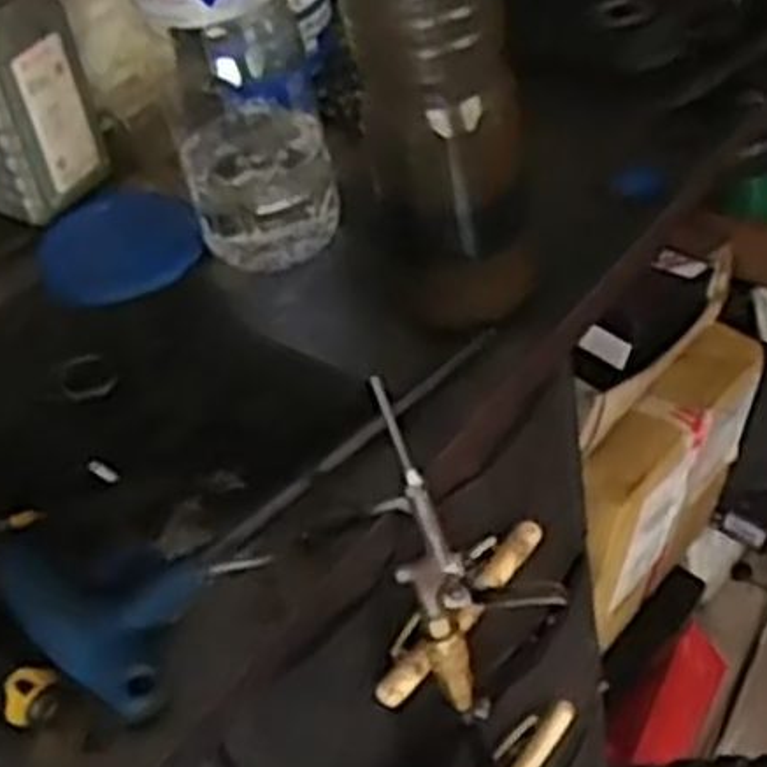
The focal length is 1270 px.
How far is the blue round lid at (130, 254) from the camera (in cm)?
84.5
